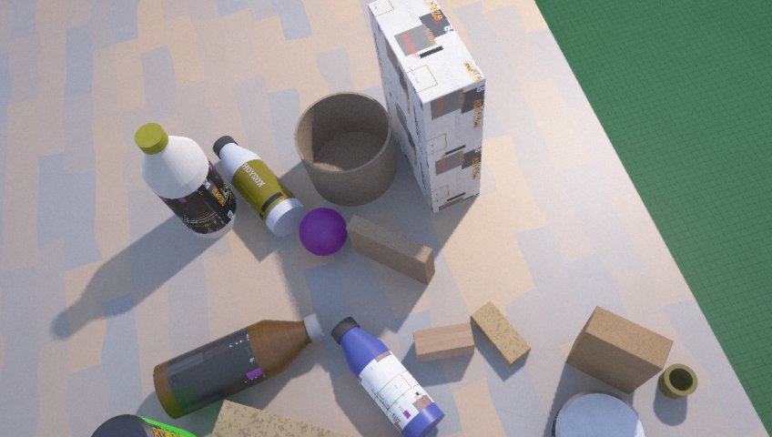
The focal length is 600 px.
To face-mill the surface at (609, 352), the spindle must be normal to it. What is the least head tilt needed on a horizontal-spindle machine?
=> 0 degrees
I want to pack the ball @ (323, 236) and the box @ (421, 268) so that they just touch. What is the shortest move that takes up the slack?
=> 0.9 cm
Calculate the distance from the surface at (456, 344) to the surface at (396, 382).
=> 7.4 cm
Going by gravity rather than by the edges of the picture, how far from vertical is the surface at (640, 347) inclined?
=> 90 degrees
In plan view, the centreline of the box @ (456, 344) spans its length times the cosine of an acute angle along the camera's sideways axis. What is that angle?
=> 8 degrees
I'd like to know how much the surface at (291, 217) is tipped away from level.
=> 90 degrees
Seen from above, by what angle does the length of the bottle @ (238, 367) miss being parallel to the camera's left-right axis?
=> 22 degrees
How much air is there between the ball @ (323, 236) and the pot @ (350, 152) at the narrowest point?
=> 2.1 cm
